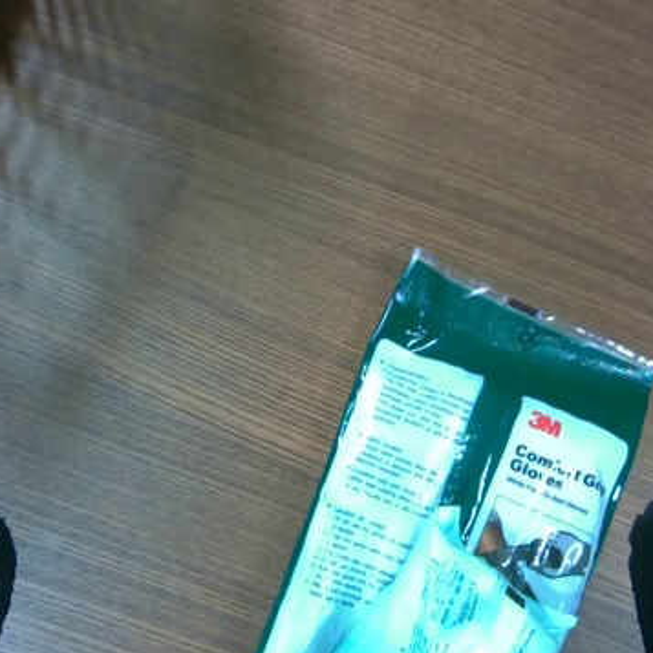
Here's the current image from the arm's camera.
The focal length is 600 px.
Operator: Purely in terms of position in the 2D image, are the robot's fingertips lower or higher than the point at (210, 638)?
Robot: Higher.
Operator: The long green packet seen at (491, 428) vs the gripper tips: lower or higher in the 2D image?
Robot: Higher.
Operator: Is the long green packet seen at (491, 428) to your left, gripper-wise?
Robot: Nope.
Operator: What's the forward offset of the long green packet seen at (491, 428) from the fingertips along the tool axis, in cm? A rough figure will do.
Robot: 15
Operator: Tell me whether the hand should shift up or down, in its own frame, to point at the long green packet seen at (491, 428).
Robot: down
